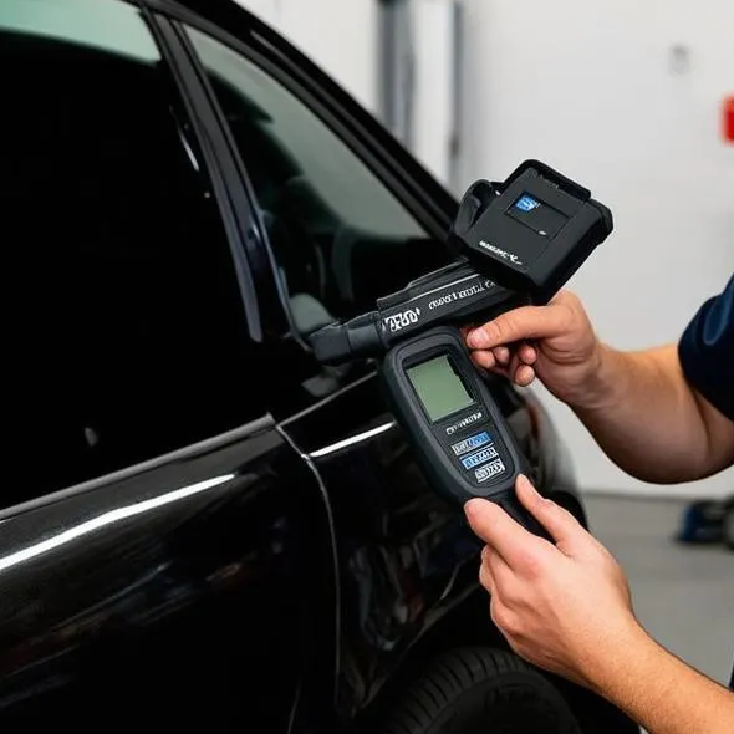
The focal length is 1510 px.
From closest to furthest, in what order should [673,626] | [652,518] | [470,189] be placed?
[470,189] < [673,626] < [652,518]

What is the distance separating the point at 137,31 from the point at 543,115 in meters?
3.40

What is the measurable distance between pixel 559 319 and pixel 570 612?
15.2 inches

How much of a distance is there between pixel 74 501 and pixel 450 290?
41 centimetres

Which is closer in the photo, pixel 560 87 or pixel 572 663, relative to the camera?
pixel 572 663

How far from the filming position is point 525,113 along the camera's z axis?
16.5 ft

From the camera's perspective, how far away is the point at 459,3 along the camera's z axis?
197 inches

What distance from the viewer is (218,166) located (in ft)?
5.82

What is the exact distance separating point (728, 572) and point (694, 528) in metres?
0.34

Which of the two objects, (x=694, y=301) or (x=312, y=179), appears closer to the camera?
(x=312, y=179)

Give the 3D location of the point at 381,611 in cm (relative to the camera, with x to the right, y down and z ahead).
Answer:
(2, 28, 174)

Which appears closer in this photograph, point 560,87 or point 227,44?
point 227,44

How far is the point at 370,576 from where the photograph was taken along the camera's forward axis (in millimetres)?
1723

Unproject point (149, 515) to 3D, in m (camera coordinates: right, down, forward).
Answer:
(-0.21, 0.15, 1.50)

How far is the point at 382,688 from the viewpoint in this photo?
1.75 meters

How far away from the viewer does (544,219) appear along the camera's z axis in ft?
4.73

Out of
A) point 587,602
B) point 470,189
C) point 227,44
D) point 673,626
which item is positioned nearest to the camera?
point 587,602

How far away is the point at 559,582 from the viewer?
1.23 m

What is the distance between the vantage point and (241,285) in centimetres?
175

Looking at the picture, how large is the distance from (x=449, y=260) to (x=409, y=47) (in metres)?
3.02

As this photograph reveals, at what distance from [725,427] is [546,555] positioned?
536 millimetres

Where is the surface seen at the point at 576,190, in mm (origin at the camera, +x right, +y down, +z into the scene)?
(204, -172, 1460)

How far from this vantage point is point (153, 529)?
1495mm
